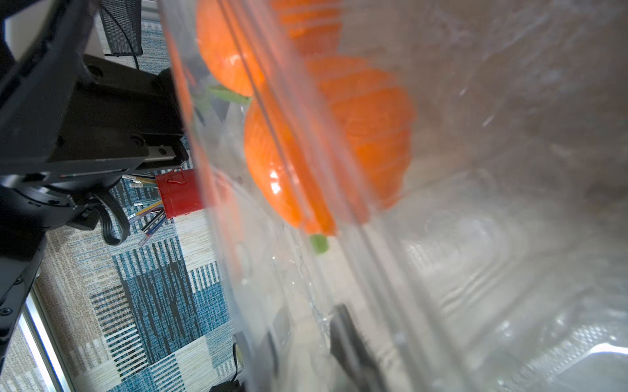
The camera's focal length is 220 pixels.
(1) What depth would a depth sensor at the camera report for the spot at pixel (154,48)? Use inches. Round it. Return JSON.
Solution: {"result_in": 21}
(2) How far back from the lens is the spot at pixel (125,364)? Use inches. Round it. Return JSON.
Solution: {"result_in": 23}
(3) how far between the spot at pixel (133,333) and the spot at pixel (336,372)
Use inches. Round it. Return JSON.
Solution: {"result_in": 27}
(4) How far back from the lens is the spot at pixel (566,76)? Use inches. Round it. Return JSON.
Solution: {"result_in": 3}
